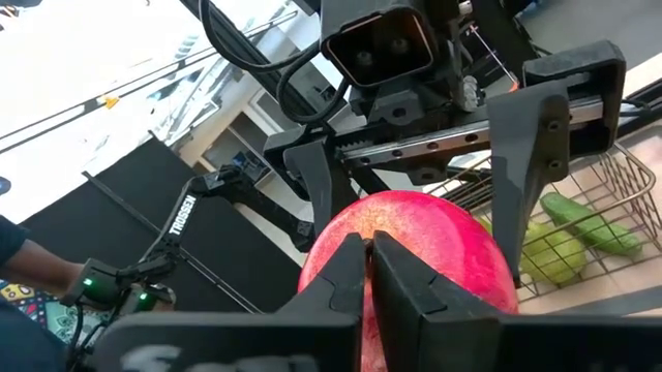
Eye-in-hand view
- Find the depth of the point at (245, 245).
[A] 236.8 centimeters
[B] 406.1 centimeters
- A
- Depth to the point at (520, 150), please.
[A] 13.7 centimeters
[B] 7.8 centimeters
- A
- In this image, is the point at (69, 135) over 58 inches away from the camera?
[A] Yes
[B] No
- A
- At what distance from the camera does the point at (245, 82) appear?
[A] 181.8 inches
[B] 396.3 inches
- A
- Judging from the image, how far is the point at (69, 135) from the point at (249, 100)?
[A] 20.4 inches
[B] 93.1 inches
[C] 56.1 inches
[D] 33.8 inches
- B
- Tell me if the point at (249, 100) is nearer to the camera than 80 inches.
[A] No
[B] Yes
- A
